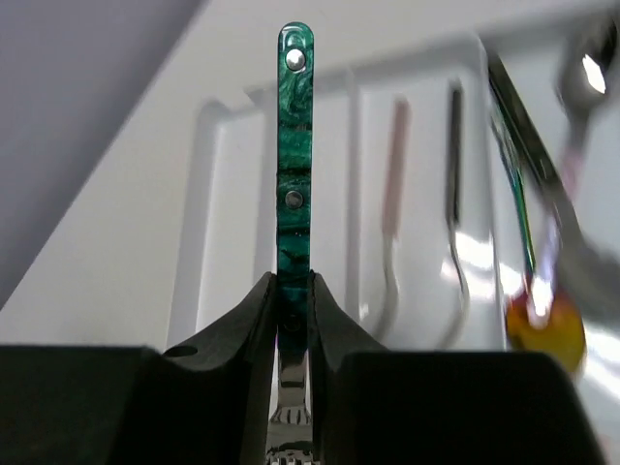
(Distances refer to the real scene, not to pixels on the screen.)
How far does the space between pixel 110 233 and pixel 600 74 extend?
478 mm

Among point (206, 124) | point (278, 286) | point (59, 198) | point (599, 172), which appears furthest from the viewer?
point (59, 198)

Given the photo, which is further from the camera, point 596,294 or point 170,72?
point 170,72

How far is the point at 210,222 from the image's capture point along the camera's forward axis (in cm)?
37.6

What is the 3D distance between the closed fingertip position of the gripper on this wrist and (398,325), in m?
0.158

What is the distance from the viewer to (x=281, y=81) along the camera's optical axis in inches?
4.50

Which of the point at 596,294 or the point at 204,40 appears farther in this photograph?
the point at 204,40

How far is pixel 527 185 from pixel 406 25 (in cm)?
17.8

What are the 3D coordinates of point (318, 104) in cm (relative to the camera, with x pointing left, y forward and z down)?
(-0.7, 34.9, -12.4)

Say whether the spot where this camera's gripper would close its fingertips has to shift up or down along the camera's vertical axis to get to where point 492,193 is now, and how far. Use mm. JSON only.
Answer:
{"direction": "up", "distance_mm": 48}

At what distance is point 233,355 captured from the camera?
0.070 metres

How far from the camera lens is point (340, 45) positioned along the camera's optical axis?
35.3 centimetres

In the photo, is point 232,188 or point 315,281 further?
point 232,188

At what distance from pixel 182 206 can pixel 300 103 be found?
312 millimetres

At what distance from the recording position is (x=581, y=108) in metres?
0.257

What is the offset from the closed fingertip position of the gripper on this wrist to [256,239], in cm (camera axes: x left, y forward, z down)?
(4.3, 20.1, -1.5)

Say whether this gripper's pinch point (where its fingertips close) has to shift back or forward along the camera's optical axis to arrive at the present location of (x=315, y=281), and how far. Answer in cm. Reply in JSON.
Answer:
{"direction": "back", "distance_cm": 2.3}

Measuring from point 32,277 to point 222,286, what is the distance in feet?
1.007

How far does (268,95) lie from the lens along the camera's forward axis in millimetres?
376

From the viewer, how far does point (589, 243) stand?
240 millimetres

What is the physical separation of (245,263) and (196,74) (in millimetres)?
236

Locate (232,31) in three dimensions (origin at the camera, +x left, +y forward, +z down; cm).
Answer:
(8.6, 41.9, -23.0)

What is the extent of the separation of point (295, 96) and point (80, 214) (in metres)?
0.451

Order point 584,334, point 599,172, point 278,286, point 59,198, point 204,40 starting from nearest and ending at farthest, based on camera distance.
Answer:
point 278,286, point 584,334, point 599,172, point 204,40, point 59,198

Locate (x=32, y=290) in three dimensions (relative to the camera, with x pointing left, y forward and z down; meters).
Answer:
(0.356, 0.481, 0.066)

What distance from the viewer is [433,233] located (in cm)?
28.3

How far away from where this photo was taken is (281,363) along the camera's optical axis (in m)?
0.124
